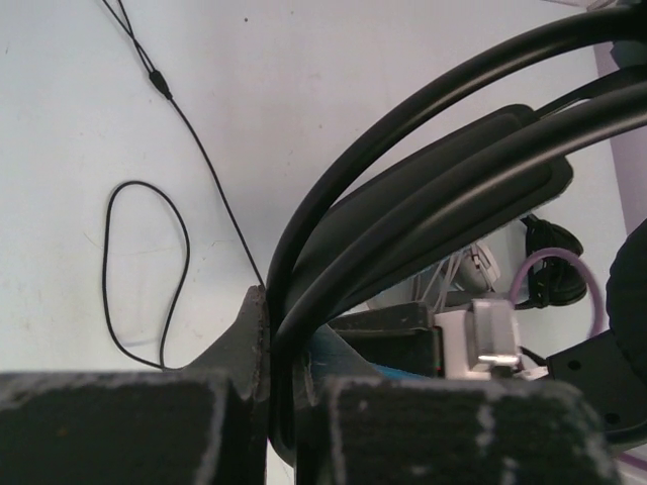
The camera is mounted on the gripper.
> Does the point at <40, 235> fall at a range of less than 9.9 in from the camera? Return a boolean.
false
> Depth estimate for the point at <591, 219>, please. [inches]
30.7 in
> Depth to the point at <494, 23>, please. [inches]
29.2 in
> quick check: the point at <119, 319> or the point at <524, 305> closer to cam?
the point at <119, 319>
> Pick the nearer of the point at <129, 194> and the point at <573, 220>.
the point at <129, 194>
